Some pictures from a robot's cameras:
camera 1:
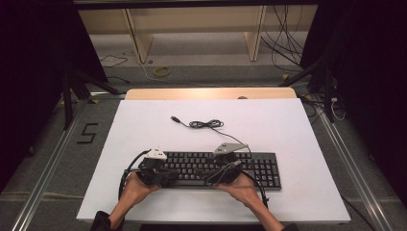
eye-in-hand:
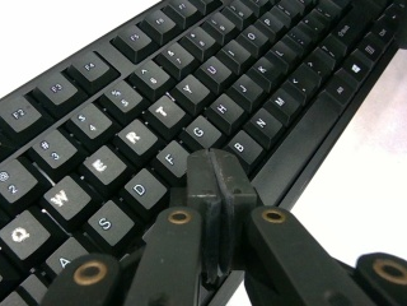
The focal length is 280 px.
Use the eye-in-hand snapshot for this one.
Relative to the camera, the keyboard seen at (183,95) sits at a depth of 13.5 centimetres.
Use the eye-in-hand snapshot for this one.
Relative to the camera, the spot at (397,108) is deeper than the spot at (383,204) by 3.4 centimetres.
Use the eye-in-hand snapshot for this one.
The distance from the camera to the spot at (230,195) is 7.4 centimetres.
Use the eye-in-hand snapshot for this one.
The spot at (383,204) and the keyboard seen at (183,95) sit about 13.0 centimetres from each other.
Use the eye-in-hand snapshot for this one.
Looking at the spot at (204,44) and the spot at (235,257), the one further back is the spot at (204,44).
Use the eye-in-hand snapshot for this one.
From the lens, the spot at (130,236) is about 10.6 centimetres away.
